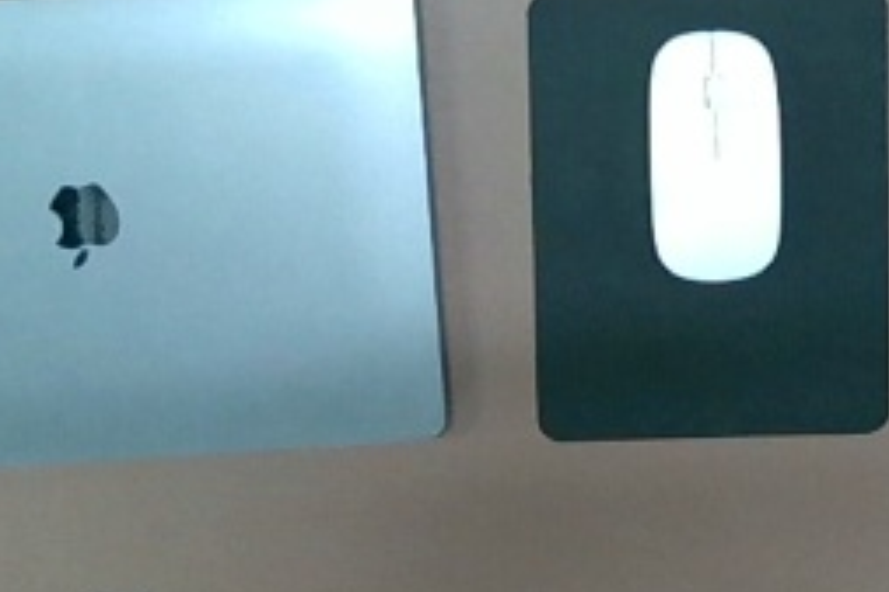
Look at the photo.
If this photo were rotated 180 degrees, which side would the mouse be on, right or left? Left.
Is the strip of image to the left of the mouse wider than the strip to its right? Yes.
